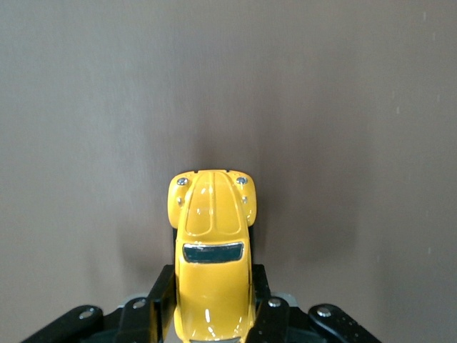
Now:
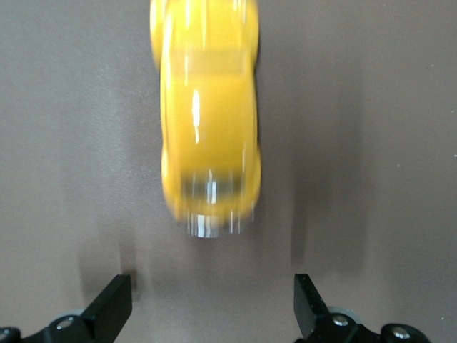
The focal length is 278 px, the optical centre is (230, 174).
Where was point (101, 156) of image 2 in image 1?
[121, 251]
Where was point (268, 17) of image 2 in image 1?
[268, 135]
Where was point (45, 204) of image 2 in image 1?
[71, 290]
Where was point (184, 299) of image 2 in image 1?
out of view
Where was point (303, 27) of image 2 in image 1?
[299, 143]
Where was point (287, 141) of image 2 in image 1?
[281, 238]
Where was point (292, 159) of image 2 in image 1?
[285, 253]
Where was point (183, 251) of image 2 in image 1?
hidden
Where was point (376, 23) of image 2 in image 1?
[362, 140]
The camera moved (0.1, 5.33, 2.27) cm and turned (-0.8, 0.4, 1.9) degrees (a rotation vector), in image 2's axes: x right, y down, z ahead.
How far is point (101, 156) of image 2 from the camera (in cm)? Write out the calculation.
In image 1: (121, 251)
Lens distortion: small
Corrected for the turn = (121, 251) rotated by (0.8, -0.4, -1.9) degrees = (122, 251)
Disparity in y = 251 - 156 = 95 px
Pixels from centre = 251 - 174 = 77 px
Depth = (focal length · move down - pixels from centre · move ahead) / disparity = (278 · 5.33 - 77 · 2.27) / 95 = (1481.74 - 174.79) / 95 = 1306.95 / 95 = 13.8 cm
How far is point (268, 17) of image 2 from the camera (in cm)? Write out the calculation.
In image 1: (268, 135)
Lens distortion: small
Corrected for the turn = (268, 135) rotated by (0.8, -0.4, -1.9) degrees = (265, 130)
Disparity in y = 130 - 17 = 113 px
Pixels from centre = 130 - 174 = -44 px
Depth = (focal length · move down - pixels from centre · move ahead) / disparity = (278 · 5.33 - (-44) · 2.27) / 113 = (1481.74 - (-99.88)) / 113 = 1581.62 / 113 = 14.0 cm
